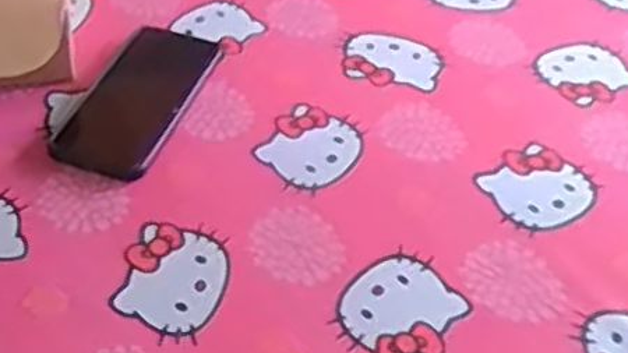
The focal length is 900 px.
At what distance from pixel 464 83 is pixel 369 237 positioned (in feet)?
0.64

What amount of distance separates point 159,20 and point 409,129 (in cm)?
24.5

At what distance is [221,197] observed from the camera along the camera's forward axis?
638 millimetres

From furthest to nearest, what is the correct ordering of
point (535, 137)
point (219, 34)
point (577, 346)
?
point (219, 34), point (535, 137), point (577, 346)

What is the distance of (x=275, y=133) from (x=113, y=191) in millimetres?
134

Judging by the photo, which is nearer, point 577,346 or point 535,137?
point 577,346

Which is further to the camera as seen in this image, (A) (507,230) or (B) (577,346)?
(A) (507,230)

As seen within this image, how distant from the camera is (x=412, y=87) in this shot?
2.440 feet

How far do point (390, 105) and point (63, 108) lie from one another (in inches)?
10.11

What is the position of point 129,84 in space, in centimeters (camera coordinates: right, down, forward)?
(-14.6, -7.3, 70.3)

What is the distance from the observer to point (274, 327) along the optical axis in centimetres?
56.1

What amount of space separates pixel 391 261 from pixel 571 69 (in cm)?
27.7

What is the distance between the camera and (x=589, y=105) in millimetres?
746

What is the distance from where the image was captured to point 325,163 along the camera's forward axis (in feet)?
2.21

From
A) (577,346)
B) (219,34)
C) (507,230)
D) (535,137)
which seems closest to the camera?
(577,346)

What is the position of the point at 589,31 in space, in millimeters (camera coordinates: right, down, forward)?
(242, -128, 819)

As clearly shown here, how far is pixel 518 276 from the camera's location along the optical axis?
0.61 meters

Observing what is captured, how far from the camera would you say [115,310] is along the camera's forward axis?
1.845 ft

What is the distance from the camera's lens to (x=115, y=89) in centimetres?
69.7

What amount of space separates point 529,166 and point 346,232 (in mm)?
158

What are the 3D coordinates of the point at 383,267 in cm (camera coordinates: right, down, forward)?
(4.5, 6.0, 60.7)

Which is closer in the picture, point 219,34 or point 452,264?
point 452,264

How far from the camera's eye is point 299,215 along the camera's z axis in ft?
2.08
